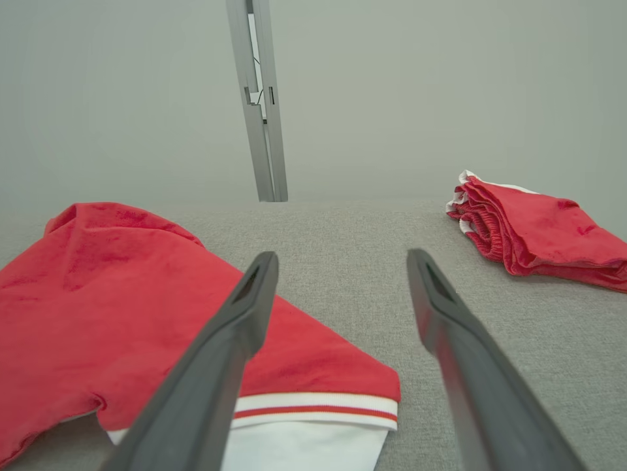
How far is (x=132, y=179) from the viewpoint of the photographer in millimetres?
818

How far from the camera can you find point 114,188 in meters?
0.84

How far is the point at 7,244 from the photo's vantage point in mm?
420

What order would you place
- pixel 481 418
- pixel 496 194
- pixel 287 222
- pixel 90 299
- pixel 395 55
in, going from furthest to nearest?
pixel 395 55, pixel 287 222, pixel 496 194, pixel 90 299, pixel 481 418

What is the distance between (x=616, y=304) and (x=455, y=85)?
0.53 m

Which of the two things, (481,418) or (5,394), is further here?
(5,394)

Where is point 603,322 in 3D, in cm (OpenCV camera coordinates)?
(23.8, 7.2, 24.8)

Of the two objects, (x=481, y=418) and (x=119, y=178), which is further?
(x=119, y=178)

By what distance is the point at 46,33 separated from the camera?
2.183 ft

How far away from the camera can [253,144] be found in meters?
0.74

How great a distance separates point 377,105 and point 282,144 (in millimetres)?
226

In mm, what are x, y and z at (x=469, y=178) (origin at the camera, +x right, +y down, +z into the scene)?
(185, -68, 374)

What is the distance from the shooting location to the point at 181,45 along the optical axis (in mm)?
657

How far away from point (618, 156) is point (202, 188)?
3.187 feet

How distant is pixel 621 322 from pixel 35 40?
1060mm

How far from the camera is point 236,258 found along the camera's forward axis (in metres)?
0.35

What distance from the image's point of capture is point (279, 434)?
0.616ft

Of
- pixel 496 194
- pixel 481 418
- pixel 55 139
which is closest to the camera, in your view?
pixel 481 418

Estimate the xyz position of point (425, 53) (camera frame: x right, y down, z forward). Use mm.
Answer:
(220, -357, 619)

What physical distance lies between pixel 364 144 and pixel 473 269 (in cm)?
47.2

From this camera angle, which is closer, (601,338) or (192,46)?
(601,338)

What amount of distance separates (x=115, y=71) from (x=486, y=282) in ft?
2.65

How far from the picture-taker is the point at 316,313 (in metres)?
0.27
